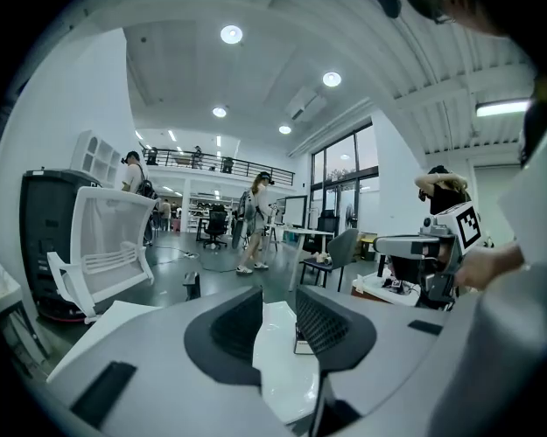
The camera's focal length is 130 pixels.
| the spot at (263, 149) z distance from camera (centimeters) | 658 |
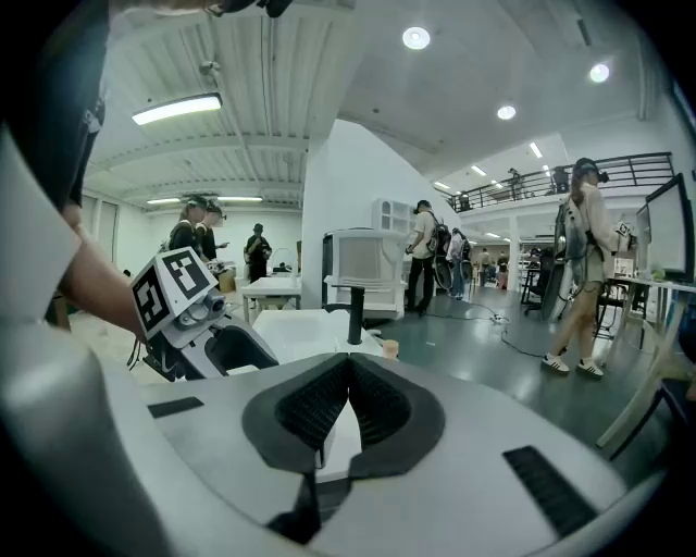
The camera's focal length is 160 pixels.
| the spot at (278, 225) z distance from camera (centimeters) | 470 |
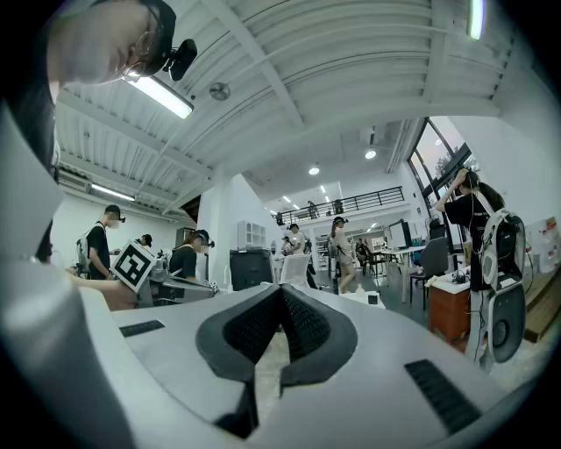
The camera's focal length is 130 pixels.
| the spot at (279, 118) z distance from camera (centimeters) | 153 |
